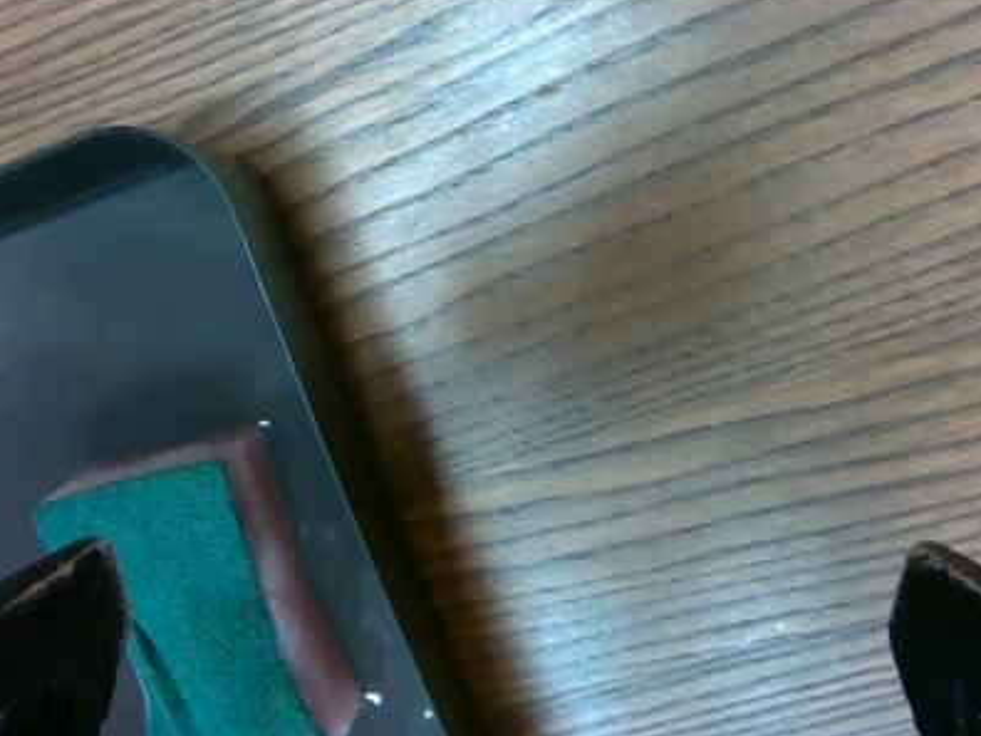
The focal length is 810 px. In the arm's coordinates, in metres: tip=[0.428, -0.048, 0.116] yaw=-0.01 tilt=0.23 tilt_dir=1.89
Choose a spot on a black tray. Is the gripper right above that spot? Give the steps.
Black tray: at (53, 325)
Where the gripper would land: (542, 327)
Error right in the image: about -0.137 m
Error up in the image: about -0.003 m
Image right, in the arm's axes = (cos(yaw), sin(yaw)) = (cos(-0.01), sin(-0.01)) = (1.000, -0.010)
Image up, in the arm's axes = (-sin(yaw), cos(yaw)) = (0.010, 1.000)
Move = error right * image right + error up * image up = -0.137 * (1.000, -0.010) + (-0.003) * (0.010, 1.000) = (-0.137, -0.002) m
Target = tip + move = (0.428, -0.048) + (-0.137, -0.002) = (0.291, -0.050) m
Distance to move = sqrt((-0.137)^2 + (-0.002)^2) = 0.137 m
Lined up (within 0.02 m)? 0.137 >= 0.02, so no
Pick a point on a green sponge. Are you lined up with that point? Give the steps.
Green sponge: at (206, 660)
Where the gripper would land: (542, 327)
Error right in the image: about -0.084 m
Error up in the image: about -0.085 m
Image right, in the arm's axes = (cos(yaw), sin(yaw)) = (cos(-0.01), sin(-0.01)) = (1.000, -0.010)
Image up, in the arm's axes = (-sin(yaw), cos(yaw)) = (0.010, 1.000)
Move = error right * image right + error up * image up = -0.084 * (1.000, -0.010) + (-0.085) * (0.010, 1.000) = (-0.085, -0.084) m
Target = tip + move = (0.428, -0.048) + (-0.085, -0.084) = (0.343, -0.132) m
Distance to move = sqrt((-0.085)^2 + (-0.084)^2) = 0.120 m
Lined up (within 0.02 m)? 0.120 >= 0.02, so no
